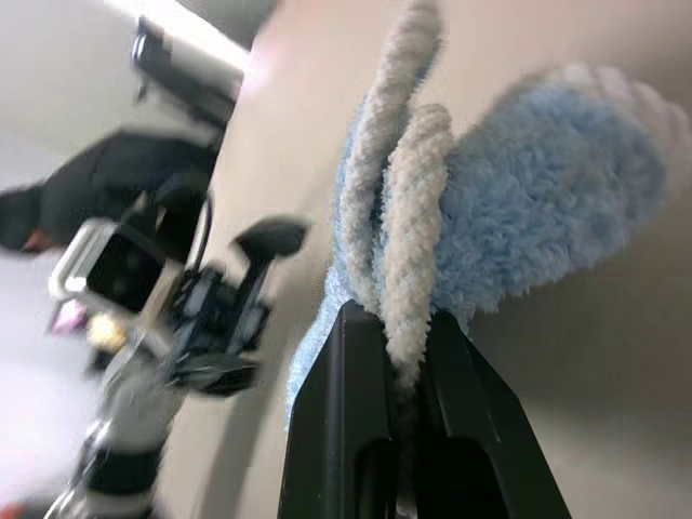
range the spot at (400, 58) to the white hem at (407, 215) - 0.03 m
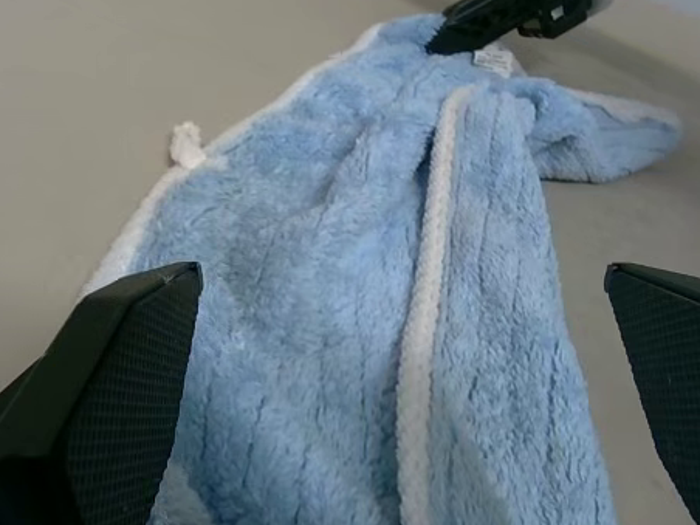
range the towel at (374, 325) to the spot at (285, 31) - 0.19 m
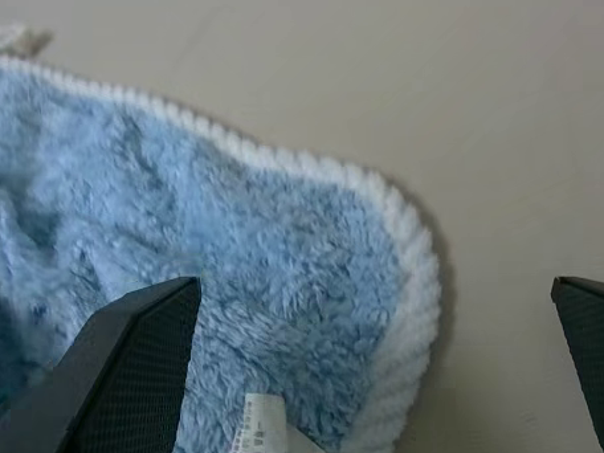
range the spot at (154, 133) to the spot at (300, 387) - 0.09 m
